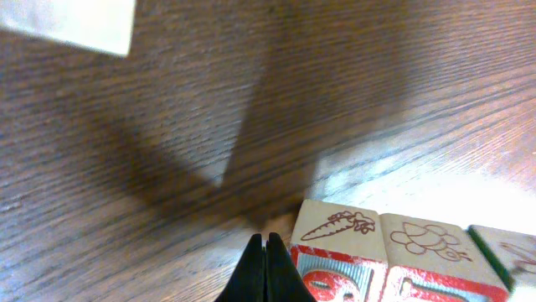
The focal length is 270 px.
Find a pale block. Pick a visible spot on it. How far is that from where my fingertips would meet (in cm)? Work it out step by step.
Where the fingertips would meet: at (265, 248), depth ≈ 9.5 cm
Pale block: at (337, 247), depth ≈ 8.7 cm
Ahead = object depth − fingertip depth = 8.7 − 9.5 = -0.8 cm
Right of the fingertips ≈ 2.3 cm
Down from the fingertips ≈ -0.3 cm
Total distance = √(ahead² + right² + down²) = √((-0.8)² + 2.3² + (-0.3)²) = 2.5 cm
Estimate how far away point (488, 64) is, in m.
0.164
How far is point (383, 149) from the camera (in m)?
0.135
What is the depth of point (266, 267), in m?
0.076
